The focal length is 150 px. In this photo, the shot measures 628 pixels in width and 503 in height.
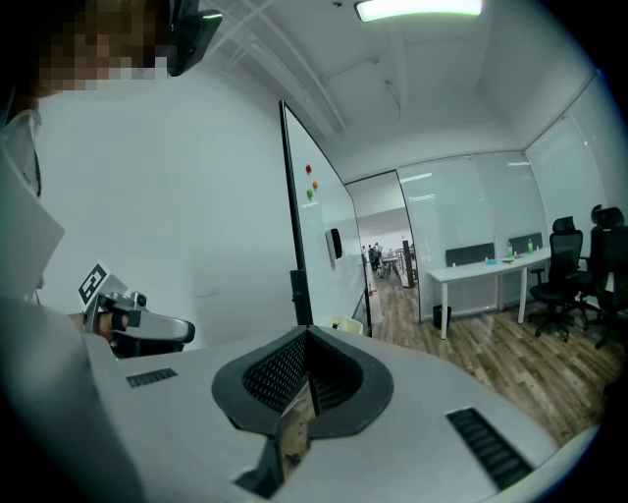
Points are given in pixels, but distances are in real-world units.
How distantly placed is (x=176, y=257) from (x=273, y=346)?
2.540 ft

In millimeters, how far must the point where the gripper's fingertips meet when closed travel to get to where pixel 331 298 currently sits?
457

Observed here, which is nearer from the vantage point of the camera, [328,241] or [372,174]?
[328,241]

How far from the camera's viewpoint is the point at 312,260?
0.45 meters

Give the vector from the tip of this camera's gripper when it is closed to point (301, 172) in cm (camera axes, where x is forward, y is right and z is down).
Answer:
(36.1, -3.2, -31.4)

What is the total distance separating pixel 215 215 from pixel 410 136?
2.82 meters

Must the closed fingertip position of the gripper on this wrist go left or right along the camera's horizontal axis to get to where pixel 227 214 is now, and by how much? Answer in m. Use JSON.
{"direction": "left", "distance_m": 0.519}

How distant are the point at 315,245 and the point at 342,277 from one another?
30.4 cm

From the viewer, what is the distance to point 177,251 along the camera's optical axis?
552 mm

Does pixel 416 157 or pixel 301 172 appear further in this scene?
pixel 416 157

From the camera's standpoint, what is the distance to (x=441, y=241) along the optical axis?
66.12 inches

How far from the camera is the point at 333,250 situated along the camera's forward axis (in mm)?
604

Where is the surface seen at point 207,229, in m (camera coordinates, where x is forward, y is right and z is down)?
(0.704, -0.575, -0.110)

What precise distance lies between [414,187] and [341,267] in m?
2.02

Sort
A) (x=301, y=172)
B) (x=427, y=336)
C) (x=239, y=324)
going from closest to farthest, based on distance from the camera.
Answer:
1. (x=301, y=172)
2. (x=239, y=324)
3. (x=427, y=336)

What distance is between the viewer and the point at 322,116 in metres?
1.80

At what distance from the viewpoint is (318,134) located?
2.22 m

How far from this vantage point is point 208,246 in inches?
27.54

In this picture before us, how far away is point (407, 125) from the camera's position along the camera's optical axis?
1.73 meters

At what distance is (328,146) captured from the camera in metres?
2.41

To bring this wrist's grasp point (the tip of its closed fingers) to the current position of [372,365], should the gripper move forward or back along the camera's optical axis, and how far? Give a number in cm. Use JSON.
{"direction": "back", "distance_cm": 4.9}

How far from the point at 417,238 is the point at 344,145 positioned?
1.95 m

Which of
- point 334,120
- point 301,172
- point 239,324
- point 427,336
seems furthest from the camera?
point 334,120

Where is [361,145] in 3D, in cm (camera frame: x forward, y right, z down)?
(214.9, 81.9, -175.8)

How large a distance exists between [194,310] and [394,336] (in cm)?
213.1

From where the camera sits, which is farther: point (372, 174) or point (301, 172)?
point (372, 174)

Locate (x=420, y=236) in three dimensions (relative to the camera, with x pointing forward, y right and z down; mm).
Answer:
(1838, 1525, -190)
